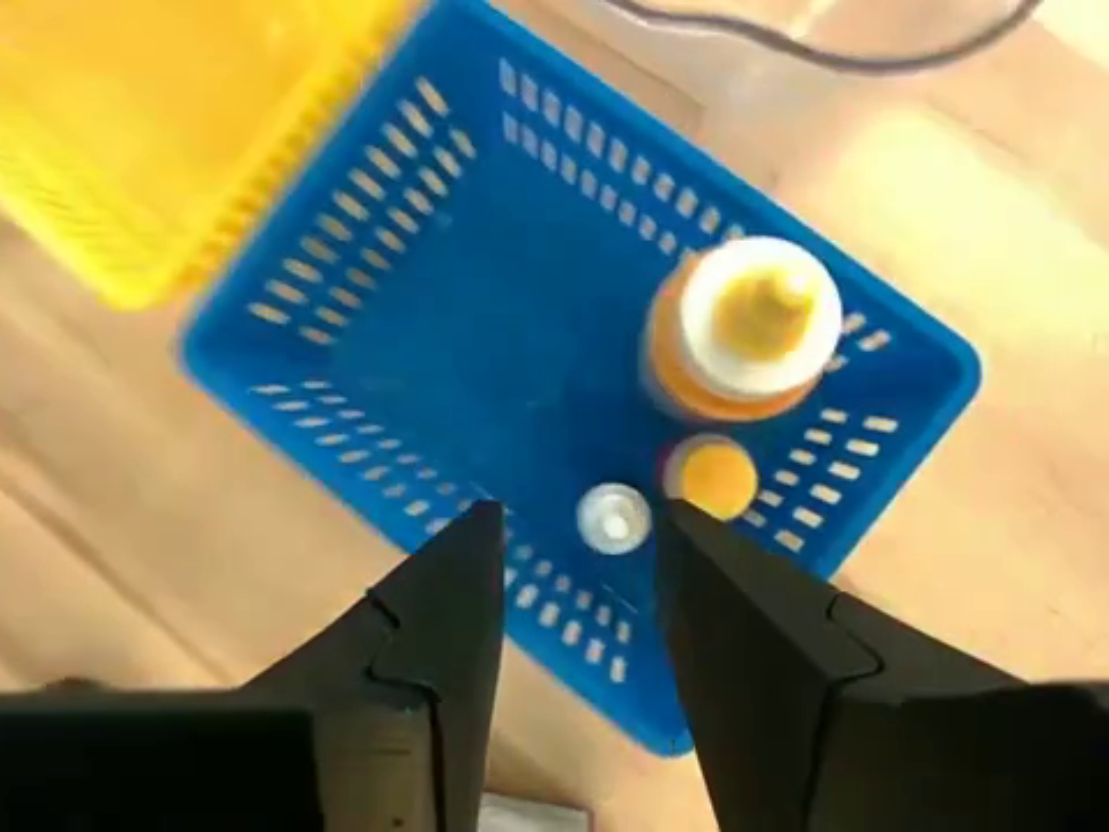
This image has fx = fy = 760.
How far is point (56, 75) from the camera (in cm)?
24.5
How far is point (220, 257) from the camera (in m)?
0.19
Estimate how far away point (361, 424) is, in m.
0.21
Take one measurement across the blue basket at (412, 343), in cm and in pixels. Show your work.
Actual span ≈ 14.9 cm
Edge pixels: (315, 162), (834, 567)
Span in pixels = √((834 − 315)² + (567 − 162)²) = 658 px
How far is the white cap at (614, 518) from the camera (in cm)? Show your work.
Actual span ≈ 1.7 cm
Edge pixels: (614, 484), (614, 553)
Span in pixels = 553 − 484 = 69 px
Depth = focal length × actual span ÷ span in pixels = 760 × 1.7 ÷ 69 = 18.7 cm
